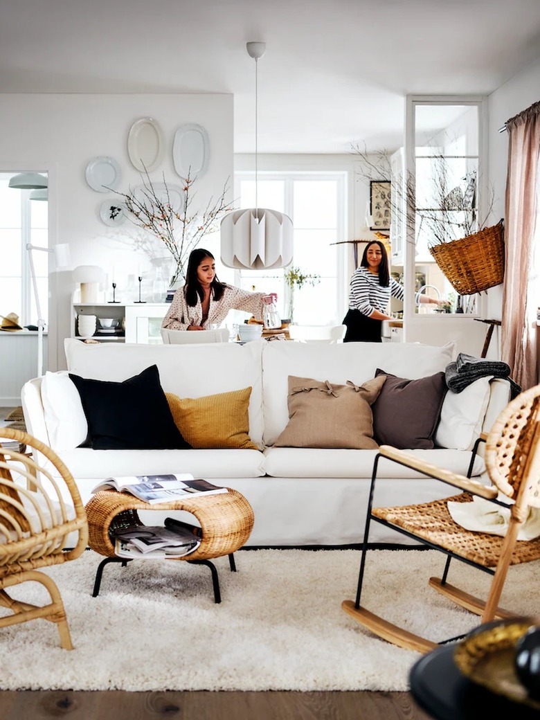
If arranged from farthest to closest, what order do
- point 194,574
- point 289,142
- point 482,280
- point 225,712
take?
point 289,142
point 482,280
point 194,574
point 225,712

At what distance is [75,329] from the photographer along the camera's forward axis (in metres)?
6.86

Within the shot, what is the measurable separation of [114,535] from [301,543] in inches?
36.5

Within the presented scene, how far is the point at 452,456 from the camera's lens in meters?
3.26

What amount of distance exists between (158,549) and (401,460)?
2.88 feet

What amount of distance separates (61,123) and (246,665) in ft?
19.5

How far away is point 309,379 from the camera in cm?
365

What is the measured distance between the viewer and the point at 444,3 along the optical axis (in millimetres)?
4715

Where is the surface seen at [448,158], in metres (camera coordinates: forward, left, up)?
(6.89, -1.61, 1.82)

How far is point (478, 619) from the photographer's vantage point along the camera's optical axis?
2.45m

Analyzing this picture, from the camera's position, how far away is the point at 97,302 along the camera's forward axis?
22.3 feet

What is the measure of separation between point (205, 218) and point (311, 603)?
4.97m

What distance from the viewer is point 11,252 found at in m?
9.30

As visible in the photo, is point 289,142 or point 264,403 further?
point 289,142

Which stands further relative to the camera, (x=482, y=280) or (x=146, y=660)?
(x=482, y=280)

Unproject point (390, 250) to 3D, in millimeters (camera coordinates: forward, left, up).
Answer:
(9195, -1454, 1321)

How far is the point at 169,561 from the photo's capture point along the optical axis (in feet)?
9.88

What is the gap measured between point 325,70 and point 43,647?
5.14m

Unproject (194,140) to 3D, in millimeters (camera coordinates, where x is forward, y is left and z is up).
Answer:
(6957, 684, 1996)

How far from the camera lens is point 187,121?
6.96m

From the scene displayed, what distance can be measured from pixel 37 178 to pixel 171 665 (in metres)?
6.48

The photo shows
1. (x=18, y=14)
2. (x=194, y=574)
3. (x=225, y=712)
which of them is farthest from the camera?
(x=18, y=14)

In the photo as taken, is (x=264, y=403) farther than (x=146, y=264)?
No
